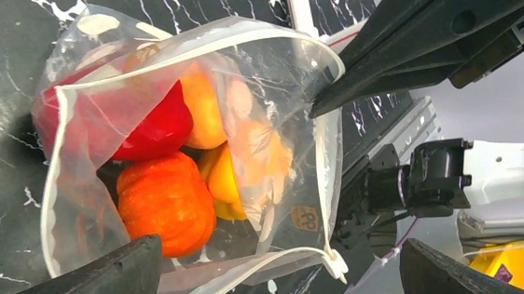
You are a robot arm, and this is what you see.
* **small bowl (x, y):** Not found
